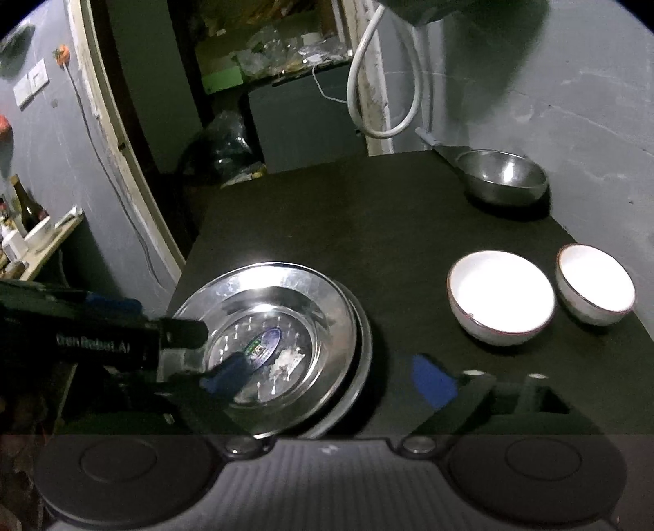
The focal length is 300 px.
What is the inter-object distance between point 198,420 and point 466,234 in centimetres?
32.7

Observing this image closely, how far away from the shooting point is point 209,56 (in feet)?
4.53

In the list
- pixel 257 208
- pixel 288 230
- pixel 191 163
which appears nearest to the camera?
pixel 288 230

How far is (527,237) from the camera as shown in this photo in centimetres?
29.8

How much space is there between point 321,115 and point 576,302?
3.475 ft

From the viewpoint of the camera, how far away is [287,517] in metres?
0.04

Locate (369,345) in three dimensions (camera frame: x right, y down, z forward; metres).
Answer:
(0.025, 0.041, 0.198)

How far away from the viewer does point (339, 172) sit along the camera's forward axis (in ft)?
1.61

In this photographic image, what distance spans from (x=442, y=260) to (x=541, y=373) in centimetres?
15.1

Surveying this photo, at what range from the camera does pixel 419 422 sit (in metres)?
0.18

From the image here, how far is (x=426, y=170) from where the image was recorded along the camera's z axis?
0.45 m

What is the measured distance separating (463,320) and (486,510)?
0.18 metres

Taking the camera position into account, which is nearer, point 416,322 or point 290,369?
point 290,369

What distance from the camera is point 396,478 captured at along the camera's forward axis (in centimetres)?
4.5

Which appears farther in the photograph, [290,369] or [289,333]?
[289,333]

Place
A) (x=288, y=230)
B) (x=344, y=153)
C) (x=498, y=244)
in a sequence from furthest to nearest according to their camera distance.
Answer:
(x=344, y=153)
(x=288, y=230)
(x=498, y=244)

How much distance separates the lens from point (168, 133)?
4.855 ft

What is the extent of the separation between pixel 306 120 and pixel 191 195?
3.125 feet

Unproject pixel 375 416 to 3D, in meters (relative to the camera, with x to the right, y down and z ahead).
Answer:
(0.029, 0.090, 0.192)

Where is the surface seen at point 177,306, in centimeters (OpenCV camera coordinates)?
(-17.0, 2.5, 30.5)

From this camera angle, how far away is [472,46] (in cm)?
35.3

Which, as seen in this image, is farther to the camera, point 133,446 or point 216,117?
point 216,117

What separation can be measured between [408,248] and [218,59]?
1.92m
